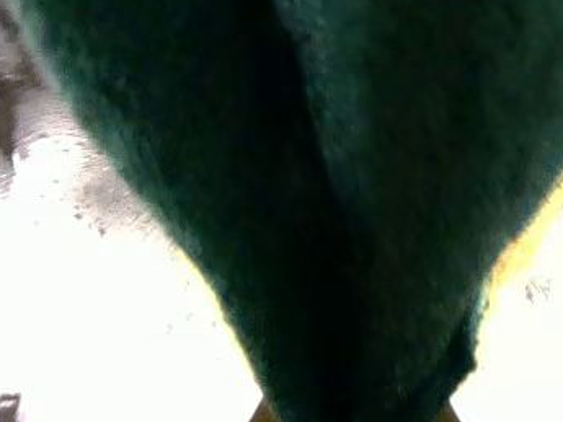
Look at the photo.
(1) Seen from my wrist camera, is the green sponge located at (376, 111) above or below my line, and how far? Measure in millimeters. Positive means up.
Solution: 46
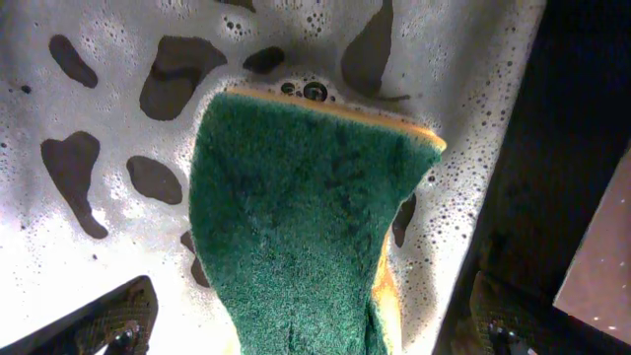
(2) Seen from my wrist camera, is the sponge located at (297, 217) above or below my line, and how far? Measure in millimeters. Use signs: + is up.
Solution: 25
